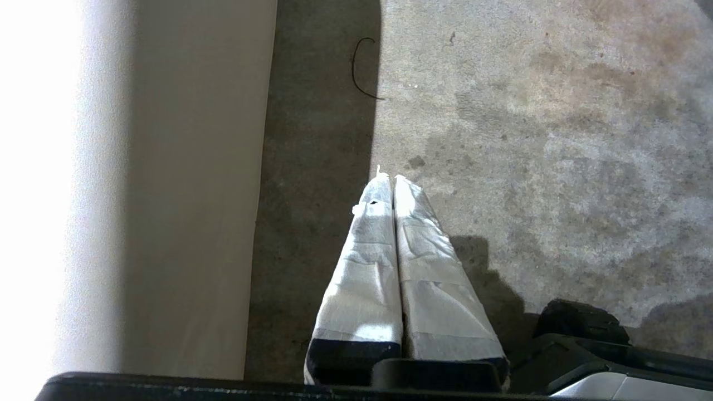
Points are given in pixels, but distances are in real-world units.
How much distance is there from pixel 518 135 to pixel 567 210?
140mm

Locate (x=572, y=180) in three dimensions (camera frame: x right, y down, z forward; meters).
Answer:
(0.336, -0.042, 0.559)

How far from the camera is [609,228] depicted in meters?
0.564

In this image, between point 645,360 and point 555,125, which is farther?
point 555,125

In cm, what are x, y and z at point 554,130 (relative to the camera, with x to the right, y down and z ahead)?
(30.5, -12.0, 55.3)

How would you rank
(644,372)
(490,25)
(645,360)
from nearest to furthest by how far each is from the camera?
(644,372) → (645,360) → (490,25)

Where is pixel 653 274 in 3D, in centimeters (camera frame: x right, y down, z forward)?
(47.3, 10.7, 57.0)

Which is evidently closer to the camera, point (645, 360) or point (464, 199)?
point (645, 360)

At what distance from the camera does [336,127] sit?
1.808 ft

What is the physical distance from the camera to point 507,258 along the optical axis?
56.7cm

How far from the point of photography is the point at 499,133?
0.553 meters

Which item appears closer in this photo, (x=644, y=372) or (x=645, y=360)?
(x=644, y=372)

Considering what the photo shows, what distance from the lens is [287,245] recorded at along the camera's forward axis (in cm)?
56.3

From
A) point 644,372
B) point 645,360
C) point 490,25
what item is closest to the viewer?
point 644,372

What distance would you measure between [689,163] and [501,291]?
35.4 centimetres

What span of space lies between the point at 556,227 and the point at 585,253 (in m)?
0.062

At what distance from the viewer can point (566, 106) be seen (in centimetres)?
55.1

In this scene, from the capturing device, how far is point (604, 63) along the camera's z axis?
547mm

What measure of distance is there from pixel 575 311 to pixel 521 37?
0.411 metres

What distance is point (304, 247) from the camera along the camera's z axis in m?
0.564

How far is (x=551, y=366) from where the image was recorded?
13.72 inches

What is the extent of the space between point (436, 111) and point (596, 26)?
275 mm

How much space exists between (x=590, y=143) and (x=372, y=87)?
347 millimetres
